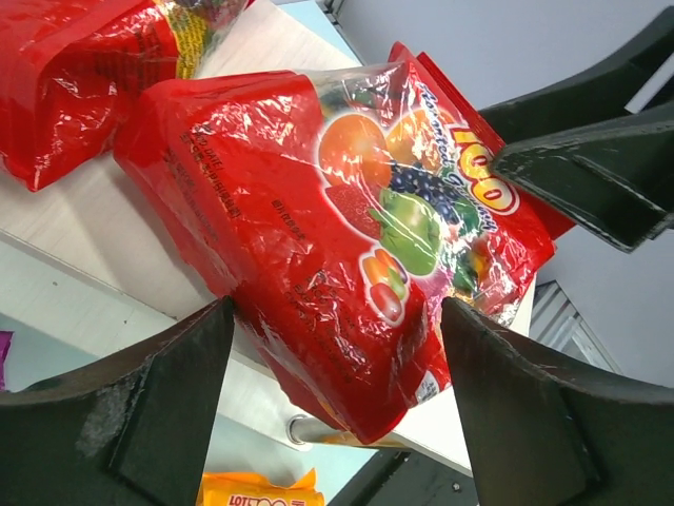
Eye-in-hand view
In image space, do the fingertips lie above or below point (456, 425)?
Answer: above
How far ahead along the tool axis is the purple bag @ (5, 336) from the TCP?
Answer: 0.108 meters
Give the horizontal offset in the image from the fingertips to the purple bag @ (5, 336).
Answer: left 0.318 meters
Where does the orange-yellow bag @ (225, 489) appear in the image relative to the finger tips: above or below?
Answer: below
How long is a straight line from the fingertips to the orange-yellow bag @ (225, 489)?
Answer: 0.345 meters
